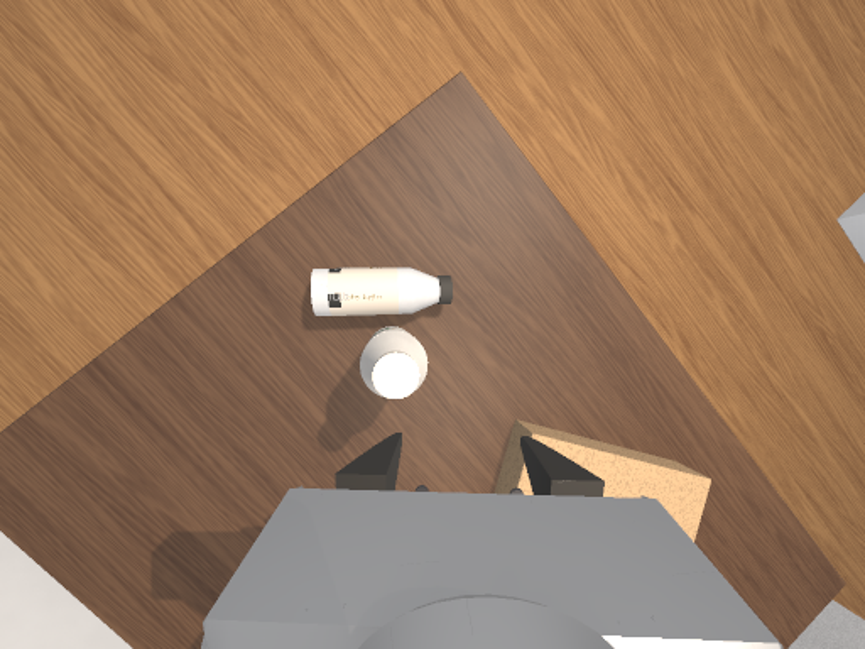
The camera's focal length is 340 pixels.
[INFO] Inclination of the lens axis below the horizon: 82 degrees
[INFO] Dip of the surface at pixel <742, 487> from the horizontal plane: 0 degrees
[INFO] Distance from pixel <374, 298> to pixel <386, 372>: 12 cm
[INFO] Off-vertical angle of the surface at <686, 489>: 90 degrees
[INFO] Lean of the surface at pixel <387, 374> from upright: 90 degrees
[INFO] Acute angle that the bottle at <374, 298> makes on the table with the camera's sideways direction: 2 degrees
